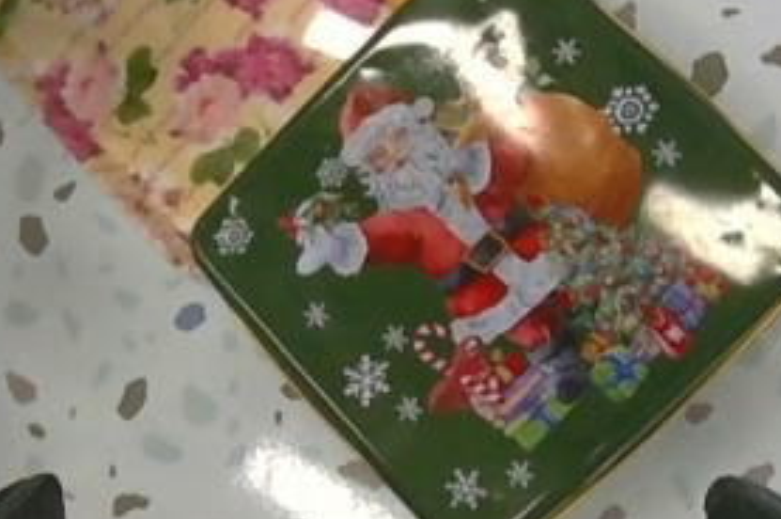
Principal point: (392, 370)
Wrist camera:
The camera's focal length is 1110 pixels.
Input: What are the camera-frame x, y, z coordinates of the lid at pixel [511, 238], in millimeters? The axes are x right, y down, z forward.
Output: [41, -45, 383]
